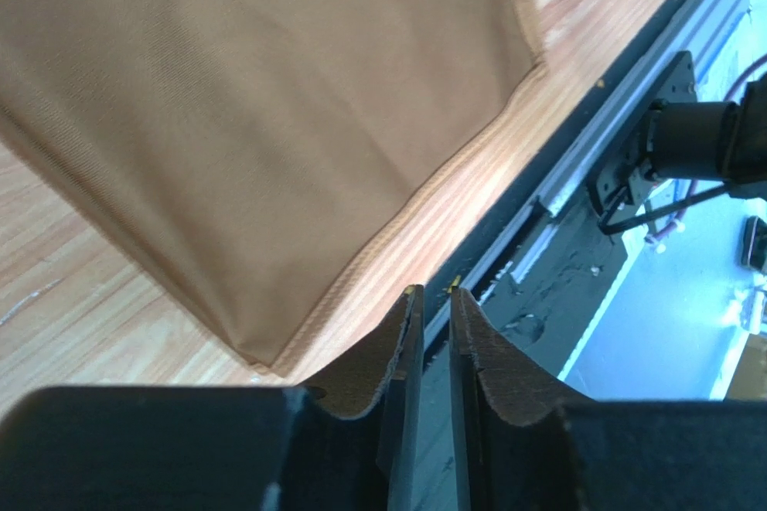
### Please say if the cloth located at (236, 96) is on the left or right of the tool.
left

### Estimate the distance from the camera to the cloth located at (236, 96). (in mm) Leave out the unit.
184

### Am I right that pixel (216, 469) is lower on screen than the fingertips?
yes

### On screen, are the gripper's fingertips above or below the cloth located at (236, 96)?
below

